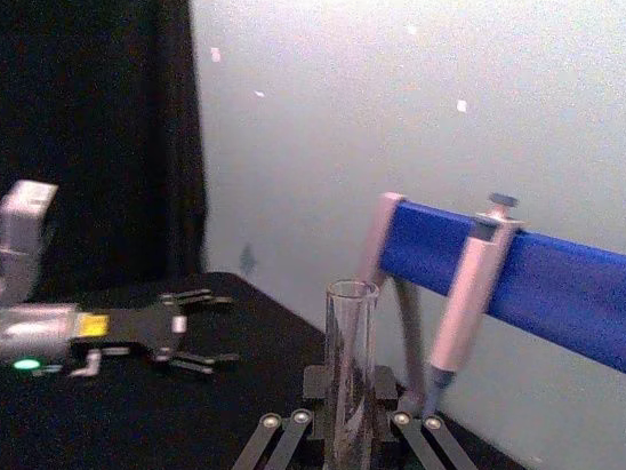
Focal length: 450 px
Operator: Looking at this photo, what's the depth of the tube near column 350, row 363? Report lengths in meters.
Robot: From the lens, the tube near column 350, row 363 is about 0.138 m away.
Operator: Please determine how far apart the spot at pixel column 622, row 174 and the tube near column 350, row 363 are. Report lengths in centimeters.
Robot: From the spot at pixel column 622, row 174 to the tube near column 350, row 363 it is 34.4 cm.
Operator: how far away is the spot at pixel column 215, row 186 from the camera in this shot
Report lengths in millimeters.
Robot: The range from the camera to the spot at pixel column 215, row 186 is 1031 mm.
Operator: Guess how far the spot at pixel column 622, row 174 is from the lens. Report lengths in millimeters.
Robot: From where the picture was taken, the spot at pixel column 622, row 174 is about 363 mm away.
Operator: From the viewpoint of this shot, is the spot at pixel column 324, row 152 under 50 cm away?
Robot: No.
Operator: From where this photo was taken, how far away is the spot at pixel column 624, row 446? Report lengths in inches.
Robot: The distance from the camera to the spot at pixel column 624, row 446 is 15.3 in.
